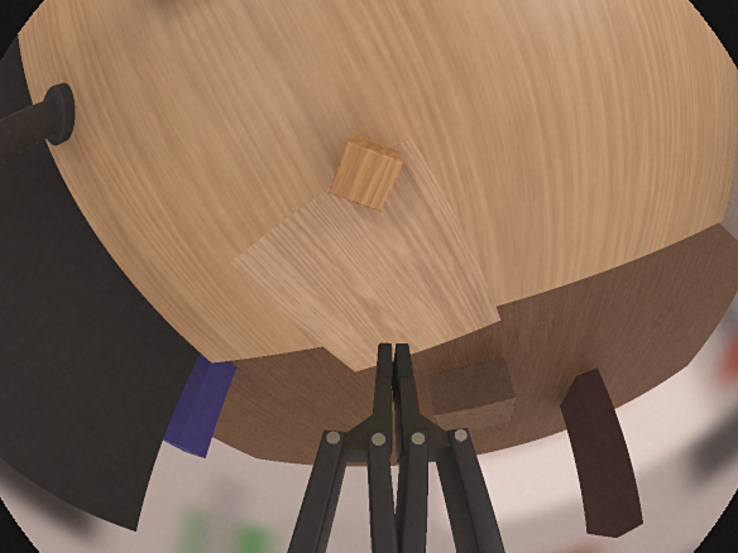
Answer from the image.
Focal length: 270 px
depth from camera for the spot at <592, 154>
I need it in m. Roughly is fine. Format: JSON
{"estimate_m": 0.18}
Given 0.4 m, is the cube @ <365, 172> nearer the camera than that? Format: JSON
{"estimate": true}
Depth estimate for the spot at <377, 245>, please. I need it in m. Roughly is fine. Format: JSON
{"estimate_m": 0.26}
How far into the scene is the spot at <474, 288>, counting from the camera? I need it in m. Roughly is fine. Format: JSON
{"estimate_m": 0.29}
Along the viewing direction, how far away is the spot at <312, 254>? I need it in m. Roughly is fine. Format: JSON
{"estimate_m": 0.27}
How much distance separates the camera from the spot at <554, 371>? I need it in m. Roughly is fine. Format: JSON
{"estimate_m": 1.62}
